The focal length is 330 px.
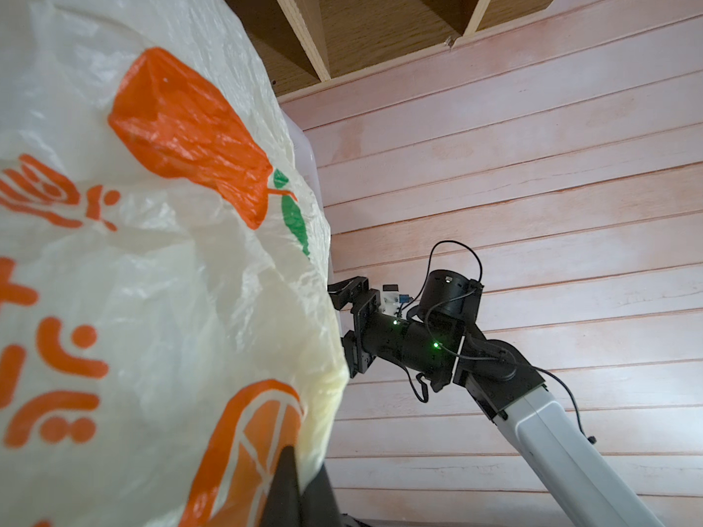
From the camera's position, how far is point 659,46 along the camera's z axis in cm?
56.1

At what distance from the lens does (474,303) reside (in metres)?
0.448

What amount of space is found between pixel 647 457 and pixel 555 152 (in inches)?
19.58

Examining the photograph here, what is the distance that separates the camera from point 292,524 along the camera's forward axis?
0.063 meters

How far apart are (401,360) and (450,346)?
0.061 m

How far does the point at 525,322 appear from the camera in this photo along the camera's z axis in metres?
0.626

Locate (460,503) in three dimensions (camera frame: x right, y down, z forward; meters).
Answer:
(0.204, 0.436, 0.674)

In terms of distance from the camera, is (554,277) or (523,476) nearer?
(554,277)

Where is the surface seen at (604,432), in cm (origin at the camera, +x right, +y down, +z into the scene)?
(42.1, 26.9, 63.5)

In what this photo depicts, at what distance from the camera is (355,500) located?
0.698 meters

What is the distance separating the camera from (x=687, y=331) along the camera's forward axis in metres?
0.607

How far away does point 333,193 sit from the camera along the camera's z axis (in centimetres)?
62.6

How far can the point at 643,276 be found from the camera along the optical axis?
1.977 feet

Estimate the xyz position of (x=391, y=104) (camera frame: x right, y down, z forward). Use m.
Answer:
(0.062, -0.256, 0.599)

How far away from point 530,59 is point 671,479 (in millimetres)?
678

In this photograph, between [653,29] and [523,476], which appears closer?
[653,29]

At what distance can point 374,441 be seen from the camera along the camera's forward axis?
678 millimetres

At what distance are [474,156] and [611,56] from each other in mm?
214

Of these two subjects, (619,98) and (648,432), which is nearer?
(619,98)

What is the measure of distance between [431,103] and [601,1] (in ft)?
0.827

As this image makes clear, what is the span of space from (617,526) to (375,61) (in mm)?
478
